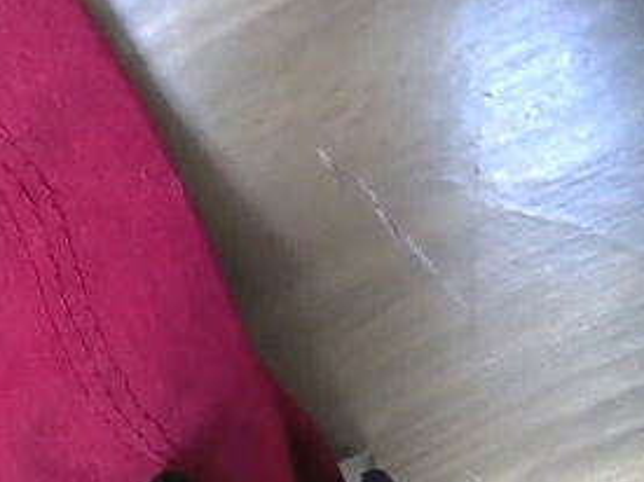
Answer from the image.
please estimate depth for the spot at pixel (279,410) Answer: 0.137 m
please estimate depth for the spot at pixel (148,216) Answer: 0.126 m
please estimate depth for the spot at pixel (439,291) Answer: 0.133 m
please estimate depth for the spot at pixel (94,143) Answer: 0.122 m
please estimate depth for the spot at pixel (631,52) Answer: 0.119 m
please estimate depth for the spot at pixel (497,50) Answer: 0.119 m
